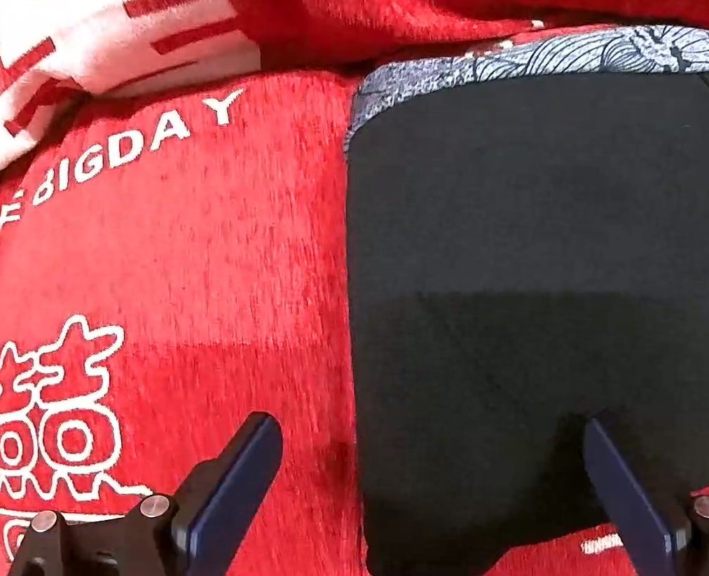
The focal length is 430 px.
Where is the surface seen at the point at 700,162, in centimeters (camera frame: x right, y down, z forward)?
(12.4, -4.8, 11.7)

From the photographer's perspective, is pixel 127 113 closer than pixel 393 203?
No

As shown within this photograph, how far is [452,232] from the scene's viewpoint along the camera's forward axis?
140mm

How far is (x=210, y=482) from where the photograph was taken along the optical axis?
0.272 feet

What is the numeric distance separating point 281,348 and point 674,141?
200 millimetres

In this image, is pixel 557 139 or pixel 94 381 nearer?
pixel 557 139

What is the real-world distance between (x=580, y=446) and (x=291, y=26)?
0.26 m

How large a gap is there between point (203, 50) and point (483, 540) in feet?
0.95

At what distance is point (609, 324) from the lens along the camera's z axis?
0.372 feet

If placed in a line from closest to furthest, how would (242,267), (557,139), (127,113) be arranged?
(557,139) < (242,267) < (127,113)

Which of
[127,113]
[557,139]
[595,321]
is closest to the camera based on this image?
[595,321]

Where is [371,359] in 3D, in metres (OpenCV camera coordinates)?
(0.005, 0.024, 0.143)

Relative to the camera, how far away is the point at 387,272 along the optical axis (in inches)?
5.81

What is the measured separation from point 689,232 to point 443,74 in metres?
0.11

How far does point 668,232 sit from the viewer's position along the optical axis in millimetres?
115

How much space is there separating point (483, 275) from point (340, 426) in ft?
0.37

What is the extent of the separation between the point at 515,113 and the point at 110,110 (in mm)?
291

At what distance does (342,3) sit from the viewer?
0.637 ft

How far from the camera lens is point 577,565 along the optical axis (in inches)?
5.78

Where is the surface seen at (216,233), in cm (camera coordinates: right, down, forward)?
(-7.9, -3.0, 23.7)

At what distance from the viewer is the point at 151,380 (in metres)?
0.22

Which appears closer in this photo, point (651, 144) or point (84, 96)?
point (651, 144)

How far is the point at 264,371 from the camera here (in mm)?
213
